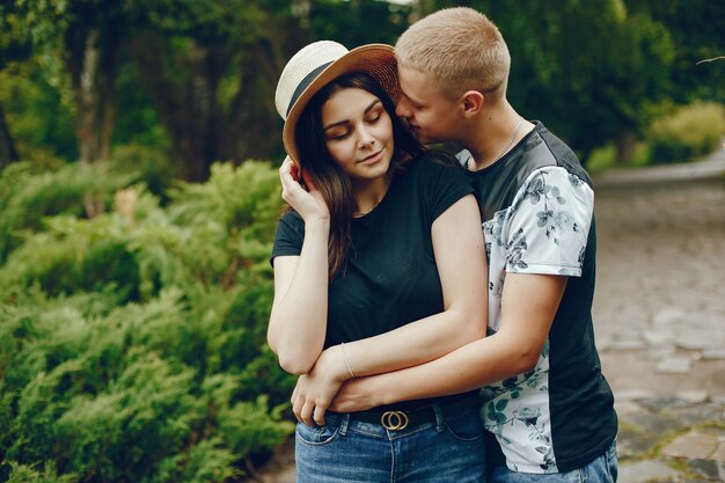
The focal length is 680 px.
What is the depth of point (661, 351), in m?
5.63
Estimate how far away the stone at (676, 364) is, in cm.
525.8
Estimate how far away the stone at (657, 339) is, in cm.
602.9
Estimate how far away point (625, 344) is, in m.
5.91
